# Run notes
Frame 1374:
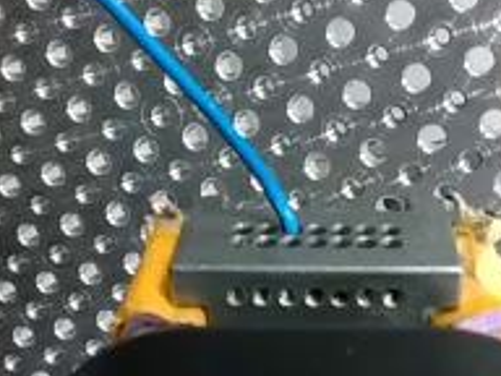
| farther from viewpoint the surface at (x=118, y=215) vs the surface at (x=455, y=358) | the surface at (x=118, y=215) |
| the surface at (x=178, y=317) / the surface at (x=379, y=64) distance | 152 mm |
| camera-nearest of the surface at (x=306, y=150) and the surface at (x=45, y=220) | the surface at (x=306, y=150) |
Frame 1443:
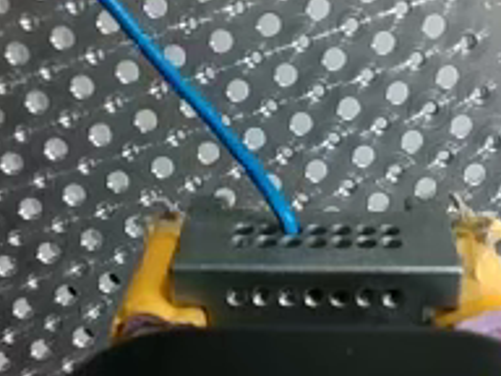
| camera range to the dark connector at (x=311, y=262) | 115 mm |
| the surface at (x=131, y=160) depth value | 327 mm |
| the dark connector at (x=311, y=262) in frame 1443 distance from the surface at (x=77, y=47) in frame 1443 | 228 mm |
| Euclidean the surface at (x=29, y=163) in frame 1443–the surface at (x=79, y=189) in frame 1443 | 23 mm |
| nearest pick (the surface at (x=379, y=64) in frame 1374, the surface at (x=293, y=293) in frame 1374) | the surface at (x=293, y=293) in frame 1374 |
